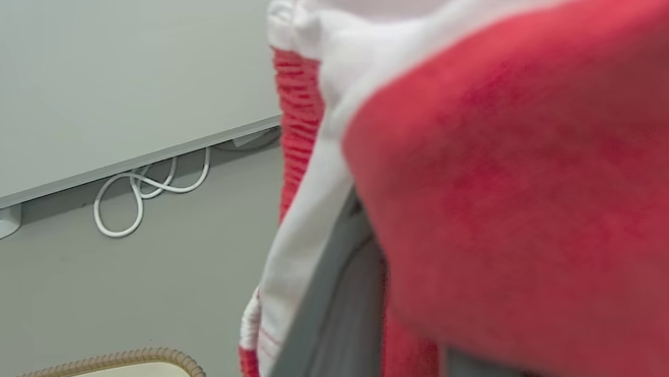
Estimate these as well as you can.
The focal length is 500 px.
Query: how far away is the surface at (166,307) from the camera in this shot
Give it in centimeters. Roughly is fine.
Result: 75 centimeters
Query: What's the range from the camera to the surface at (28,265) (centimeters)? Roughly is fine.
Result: 87 centimeters
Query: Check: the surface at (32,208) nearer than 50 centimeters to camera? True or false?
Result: false
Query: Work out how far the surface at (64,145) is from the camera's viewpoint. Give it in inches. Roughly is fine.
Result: 33 inches
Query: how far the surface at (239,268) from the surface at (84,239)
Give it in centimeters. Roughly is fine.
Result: 29 centimeters
